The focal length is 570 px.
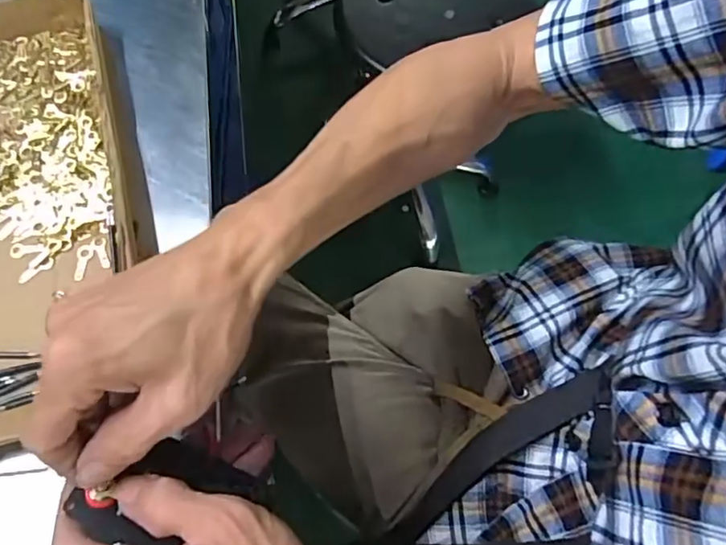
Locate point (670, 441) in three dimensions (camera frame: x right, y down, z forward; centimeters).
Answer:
(14.9, 8.2, 30.7)

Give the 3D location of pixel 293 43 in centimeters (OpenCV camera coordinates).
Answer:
(-18.9, -60.4, 144.4)

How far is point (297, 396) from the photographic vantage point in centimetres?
49.9

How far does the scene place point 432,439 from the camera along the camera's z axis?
49.2 cm

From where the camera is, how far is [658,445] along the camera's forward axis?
310 millimetres

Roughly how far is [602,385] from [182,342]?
31.1cm

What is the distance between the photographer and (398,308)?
570 millimetres

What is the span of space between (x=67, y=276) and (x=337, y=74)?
49.47 inches

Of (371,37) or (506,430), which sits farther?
(371,37)

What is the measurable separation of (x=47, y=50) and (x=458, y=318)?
1.374 feet

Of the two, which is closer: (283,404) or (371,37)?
(283,404)

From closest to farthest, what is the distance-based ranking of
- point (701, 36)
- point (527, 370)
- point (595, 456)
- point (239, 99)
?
point (701, 36)
point (595, 456)
point (527, 370)
point (239, 99)

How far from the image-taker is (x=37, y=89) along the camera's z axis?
0.41 meters

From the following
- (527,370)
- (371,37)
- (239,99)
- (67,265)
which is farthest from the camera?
(239,99)

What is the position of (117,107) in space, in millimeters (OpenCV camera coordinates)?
(-176, -118, 385)

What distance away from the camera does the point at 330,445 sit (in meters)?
0.50

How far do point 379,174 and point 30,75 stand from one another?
0.995 ft

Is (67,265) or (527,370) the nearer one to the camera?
(67,265)

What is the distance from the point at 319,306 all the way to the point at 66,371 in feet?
1.06

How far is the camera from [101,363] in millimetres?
227

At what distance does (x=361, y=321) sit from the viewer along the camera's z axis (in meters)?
0.57

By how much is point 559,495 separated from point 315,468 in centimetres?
19.1

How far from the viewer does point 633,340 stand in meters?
0.36
